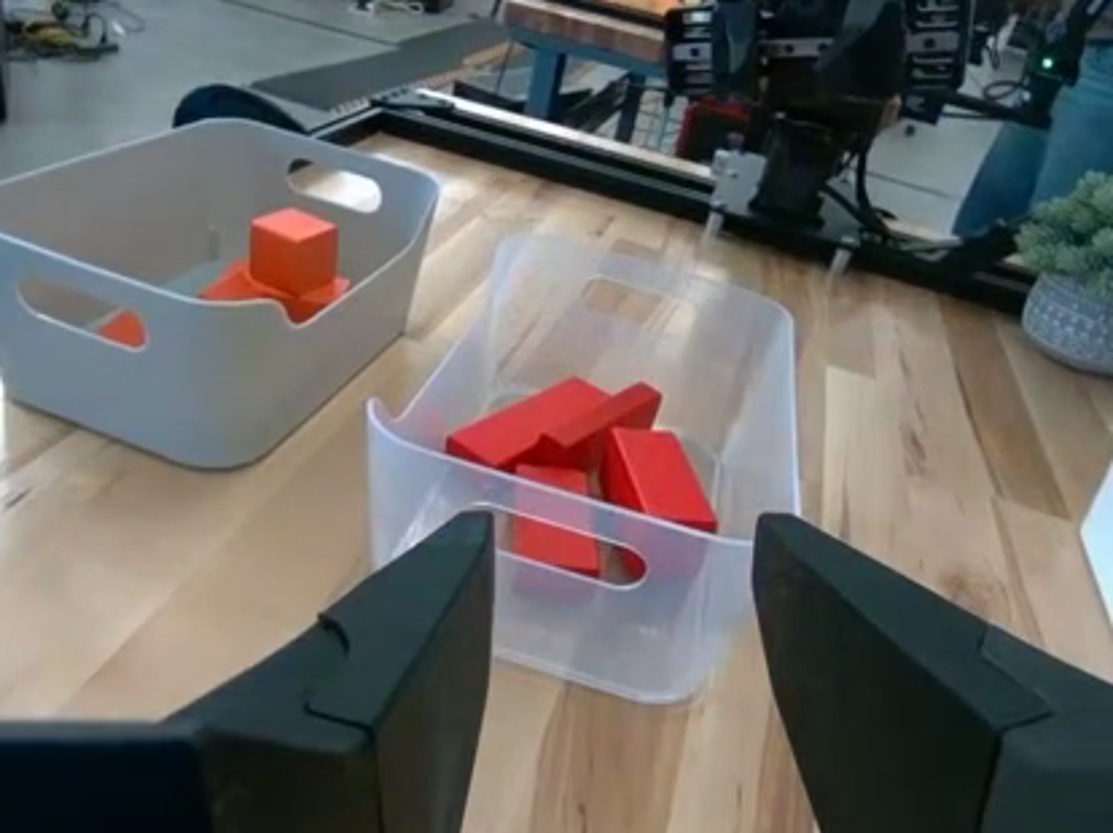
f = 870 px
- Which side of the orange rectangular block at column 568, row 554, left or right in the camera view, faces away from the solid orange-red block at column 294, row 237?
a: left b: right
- b
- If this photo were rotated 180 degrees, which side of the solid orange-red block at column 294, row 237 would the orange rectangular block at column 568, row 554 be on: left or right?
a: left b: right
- a
